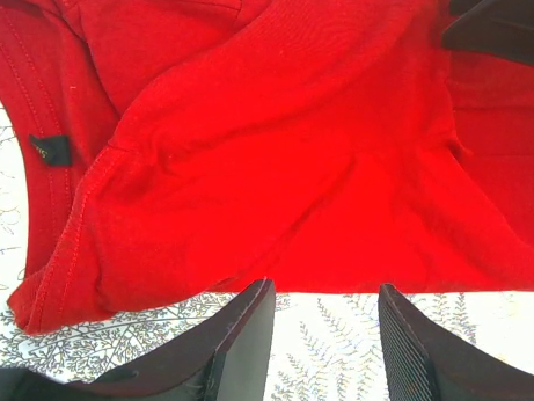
* **the black label sideways distance from gripper:** left: 0.14 meters
* **the red cloth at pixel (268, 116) fingertip range:** 0.14 meters
* **fingertips to the black label along approach axis:** 0.10 meters
